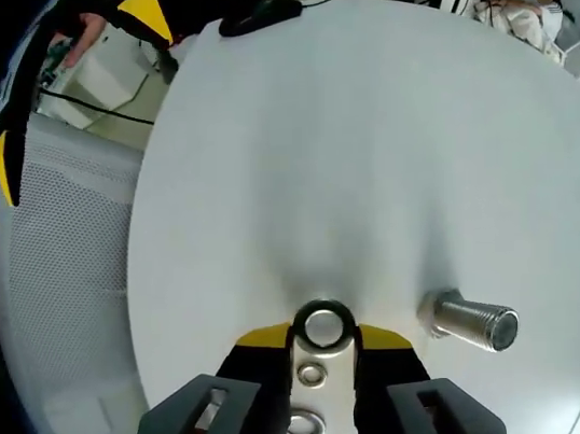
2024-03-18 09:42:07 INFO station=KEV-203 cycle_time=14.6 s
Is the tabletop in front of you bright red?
No, it's a pale whitish grey.
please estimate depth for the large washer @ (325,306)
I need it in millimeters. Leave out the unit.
120
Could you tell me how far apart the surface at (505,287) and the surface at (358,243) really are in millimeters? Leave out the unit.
115
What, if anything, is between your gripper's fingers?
A round, silvery metal piece.
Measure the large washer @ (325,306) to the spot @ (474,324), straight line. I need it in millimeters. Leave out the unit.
80
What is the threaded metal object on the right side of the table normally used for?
It is normally used to fasten parts together.
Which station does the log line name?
The log line names station KEV-203.
